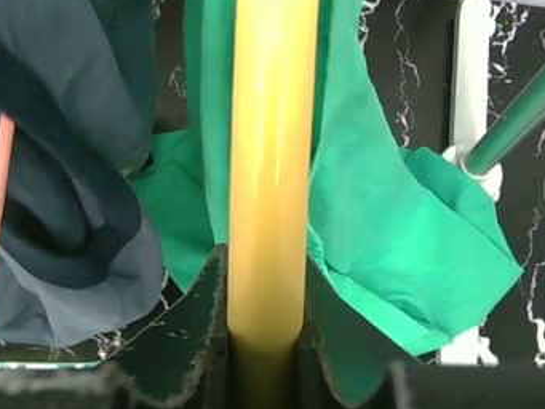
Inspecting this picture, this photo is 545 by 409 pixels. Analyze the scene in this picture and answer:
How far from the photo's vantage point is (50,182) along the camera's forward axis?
0.26 metres

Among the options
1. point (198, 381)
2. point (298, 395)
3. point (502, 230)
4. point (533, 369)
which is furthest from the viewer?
point (502, 230)

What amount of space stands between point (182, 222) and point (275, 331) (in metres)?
0.44

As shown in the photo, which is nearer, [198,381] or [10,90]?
[198,381]

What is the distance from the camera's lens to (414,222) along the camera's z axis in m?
0.51

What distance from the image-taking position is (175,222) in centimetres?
52.8

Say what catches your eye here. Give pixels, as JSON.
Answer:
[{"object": "yellow hanger", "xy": [278, 29]}]

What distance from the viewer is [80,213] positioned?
29.8cm

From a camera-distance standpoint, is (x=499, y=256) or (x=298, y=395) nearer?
(x=298, y=395)

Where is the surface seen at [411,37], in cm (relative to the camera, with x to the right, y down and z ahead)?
(13.8, -16.6, 61.6)

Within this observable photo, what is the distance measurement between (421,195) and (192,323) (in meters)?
0.43

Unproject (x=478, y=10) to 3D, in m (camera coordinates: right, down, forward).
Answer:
(0.201, -0.189, 0.601)

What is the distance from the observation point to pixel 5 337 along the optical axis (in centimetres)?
49.8

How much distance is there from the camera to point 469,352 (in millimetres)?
511

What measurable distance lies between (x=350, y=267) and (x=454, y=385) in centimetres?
45.9

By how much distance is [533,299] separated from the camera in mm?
550

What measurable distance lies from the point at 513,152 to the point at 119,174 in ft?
1.37

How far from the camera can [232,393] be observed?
94 millimetres
